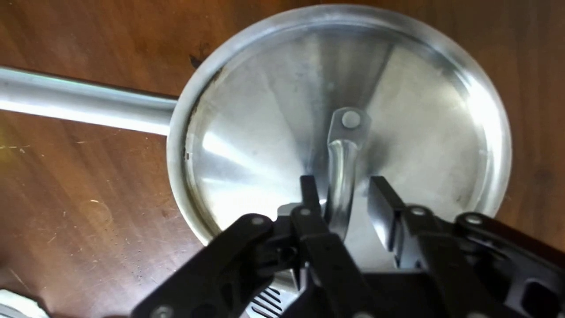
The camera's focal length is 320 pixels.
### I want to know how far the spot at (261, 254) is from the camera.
About 11 centimeters

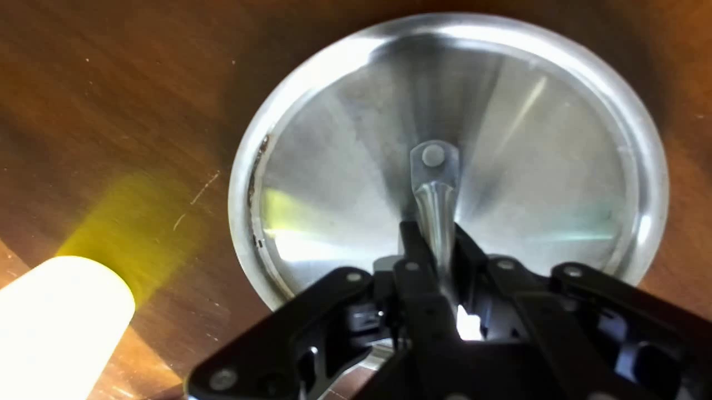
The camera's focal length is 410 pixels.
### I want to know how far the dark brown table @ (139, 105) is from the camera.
About 18 centimeters

